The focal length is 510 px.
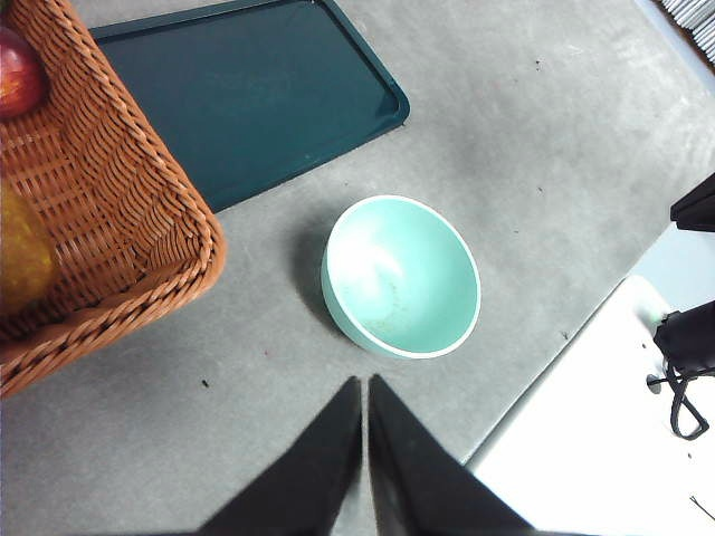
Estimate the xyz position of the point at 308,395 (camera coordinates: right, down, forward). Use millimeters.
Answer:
(-38, 86, 342)

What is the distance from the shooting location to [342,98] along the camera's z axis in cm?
45.6

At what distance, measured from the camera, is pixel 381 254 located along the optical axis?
41.6 centimetres

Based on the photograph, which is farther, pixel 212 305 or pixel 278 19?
pixel 278 19

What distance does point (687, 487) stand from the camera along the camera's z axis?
0.457 metres

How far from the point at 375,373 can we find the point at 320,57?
0.290 meters

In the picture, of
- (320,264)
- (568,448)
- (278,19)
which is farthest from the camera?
(278,19)

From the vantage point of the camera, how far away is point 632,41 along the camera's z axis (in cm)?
76.7

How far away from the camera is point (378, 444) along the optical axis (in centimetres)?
9.9

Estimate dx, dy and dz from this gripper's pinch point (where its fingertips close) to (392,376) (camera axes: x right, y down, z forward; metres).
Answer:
(0.019, 0.051, 0.252)

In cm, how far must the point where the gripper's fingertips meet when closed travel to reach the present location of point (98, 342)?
17.6

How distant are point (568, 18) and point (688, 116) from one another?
23.7cm

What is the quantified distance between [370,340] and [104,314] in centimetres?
15.6

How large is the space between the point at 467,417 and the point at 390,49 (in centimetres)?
36.4

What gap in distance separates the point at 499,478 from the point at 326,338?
0.547ft

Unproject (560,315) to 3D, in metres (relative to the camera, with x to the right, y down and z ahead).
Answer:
(0.181, 0.044, 0.474)

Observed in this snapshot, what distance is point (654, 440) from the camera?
18.16 inches

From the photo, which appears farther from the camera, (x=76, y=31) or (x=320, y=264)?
(x=320, y=264)

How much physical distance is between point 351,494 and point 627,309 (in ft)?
1.624

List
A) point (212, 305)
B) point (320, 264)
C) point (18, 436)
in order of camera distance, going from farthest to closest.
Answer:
point (320, 264) → point (212, 305) → point (18, 436)

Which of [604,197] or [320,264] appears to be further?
[604,197]

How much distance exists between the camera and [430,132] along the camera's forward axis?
495mm

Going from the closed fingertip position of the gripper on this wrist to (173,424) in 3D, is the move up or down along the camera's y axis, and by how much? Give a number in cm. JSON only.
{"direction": "down", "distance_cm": 6.2}

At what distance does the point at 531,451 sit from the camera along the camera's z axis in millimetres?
400

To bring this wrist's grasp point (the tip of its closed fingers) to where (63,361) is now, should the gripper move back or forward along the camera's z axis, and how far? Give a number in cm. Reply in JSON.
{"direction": "forward", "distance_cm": 11.2}

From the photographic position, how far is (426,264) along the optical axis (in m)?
0.409

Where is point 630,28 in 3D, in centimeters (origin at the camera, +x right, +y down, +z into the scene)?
(40.6, -37.0, 78.2)
